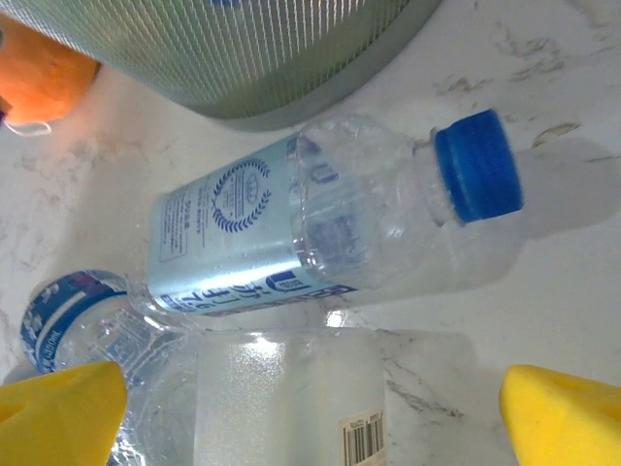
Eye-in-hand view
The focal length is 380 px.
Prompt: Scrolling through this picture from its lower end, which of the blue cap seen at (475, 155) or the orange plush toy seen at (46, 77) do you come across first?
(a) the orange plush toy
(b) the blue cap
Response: (b) the blue cap

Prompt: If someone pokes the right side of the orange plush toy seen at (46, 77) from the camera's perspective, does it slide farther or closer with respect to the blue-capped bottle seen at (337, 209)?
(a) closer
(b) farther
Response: (b) farther

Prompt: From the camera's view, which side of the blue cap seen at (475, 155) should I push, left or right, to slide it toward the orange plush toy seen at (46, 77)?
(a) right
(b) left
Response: (a) right

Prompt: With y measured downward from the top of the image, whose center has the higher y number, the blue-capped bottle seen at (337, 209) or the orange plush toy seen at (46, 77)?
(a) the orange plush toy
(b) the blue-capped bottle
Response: (b) the blue-capped bottle

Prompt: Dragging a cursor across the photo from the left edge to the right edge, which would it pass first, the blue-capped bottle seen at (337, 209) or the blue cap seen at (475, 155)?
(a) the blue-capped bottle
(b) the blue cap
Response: (a) the blue-capped bottle

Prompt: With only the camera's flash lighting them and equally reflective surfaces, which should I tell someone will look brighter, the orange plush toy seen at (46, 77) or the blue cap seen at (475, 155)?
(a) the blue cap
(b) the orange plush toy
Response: (a) the blue cap

